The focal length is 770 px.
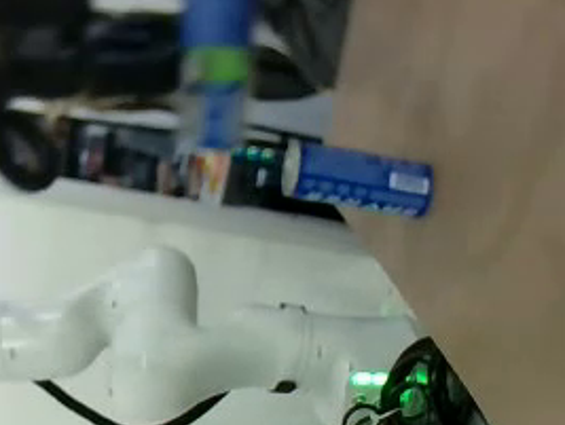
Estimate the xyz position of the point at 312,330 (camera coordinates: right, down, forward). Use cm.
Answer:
(3.6, 13.8, 91.4)

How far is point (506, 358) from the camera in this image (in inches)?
20.74

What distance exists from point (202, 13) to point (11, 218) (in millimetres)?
1192

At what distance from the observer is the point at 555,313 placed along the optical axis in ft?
1.572

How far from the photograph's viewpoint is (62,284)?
5.307 ft

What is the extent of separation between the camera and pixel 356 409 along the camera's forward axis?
0.867 meters

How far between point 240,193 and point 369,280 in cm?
56.0

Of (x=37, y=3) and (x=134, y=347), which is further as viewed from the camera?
(x=134, y=347)

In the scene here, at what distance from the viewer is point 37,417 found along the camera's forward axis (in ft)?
5.454

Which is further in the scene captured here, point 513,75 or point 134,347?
point 134,347

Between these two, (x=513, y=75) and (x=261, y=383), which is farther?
(x=261, y=383)

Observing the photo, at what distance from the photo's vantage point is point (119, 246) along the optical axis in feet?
5.307

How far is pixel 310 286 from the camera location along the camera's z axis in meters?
1.694

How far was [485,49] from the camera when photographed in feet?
2.101

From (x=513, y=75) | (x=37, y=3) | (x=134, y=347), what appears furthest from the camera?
(x=134, y=347)

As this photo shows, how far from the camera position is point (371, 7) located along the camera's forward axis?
97.3 centimetres

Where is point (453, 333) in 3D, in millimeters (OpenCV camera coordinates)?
(139, 94, 615)

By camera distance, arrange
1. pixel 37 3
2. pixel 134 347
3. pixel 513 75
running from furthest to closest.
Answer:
pixel 134 347, pixel 513 75, pixel 37 3

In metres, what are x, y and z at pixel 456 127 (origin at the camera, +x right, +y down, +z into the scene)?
(0.153, -0.075, 0.676)

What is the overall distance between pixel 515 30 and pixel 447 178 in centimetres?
15.0

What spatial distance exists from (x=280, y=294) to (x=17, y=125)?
46.74 inches

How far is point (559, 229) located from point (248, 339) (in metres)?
0.475

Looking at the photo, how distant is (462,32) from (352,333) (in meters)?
0.396
